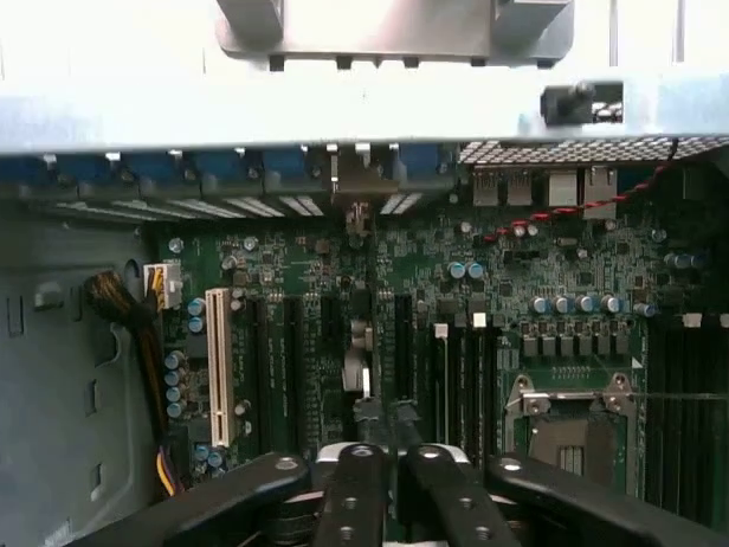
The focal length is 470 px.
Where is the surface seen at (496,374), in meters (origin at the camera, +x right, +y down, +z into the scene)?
(0.074, 0.057, 0.260)

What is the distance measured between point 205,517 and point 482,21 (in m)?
0.286

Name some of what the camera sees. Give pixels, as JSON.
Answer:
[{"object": "gpu", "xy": [373, 300]}]

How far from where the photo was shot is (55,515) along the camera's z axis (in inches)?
6.90

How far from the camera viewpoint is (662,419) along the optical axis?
0.871ft

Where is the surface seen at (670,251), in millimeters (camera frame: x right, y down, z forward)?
(173, -12, 264)

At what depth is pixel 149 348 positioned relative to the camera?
0.244m

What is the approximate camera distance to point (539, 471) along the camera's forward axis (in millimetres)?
99

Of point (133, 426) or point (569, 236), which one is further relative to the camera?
point (569, 236)

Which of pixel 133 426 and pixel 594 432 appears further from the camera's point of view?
pixel 594 432

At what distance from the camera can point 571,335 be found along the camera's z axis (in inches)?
10.34

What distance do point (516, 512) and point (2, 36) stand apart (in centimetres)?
35.1

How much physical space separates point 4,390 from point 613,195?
10.58 inches

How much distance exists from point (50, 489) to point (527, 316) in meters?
0.237

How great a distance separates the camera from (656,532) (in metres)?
0.077

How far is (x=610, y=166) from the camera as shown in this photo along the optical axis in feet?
0.754

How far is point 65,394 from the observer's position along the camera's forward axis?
0.184 m

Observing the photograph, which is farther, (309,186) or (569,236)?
(569,236)
